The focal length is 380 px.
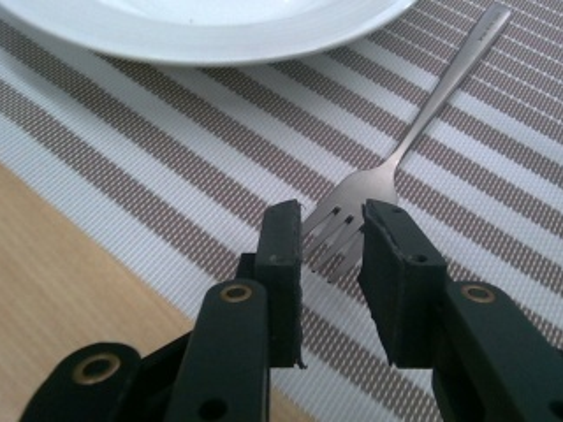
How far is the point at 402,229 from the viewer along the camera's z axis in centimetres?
8.6

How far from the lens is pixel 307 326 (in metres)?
0.126

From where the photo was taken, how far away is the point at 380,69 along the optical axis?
0.178 m

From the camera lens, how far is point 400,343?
0.076m

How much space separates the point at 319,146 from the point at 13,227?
11.7 cm

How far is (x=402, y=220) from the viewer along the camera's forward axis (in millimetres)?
90

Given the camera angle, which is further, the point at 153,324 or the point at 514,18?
the point at 514,18

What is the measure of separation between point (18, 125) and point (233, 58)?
96 mm

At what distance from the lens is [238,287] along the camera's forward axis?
72 mm

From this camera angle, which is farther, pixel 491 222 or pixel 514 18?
pixel 514 18

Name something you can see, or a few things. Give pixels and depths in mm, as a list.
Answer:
- fork [402,150]: 155 mm

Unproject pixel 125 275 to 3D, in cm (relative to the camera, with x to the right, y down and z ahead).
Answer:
(-5.3, 2.2, 13.1)

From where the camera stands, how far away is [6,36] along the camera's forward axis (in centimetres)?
17.8

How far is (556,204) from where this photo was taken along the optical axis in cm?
14.9

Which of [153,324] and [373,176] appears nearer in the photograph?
[153,324]

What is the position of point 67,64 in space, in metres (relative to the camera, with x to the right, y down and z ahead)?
(-0.094, -0.065, 0.172)

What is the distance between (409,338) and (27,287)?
0.122 metres

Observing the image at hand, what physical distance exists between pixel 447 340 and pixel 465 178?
103 mm
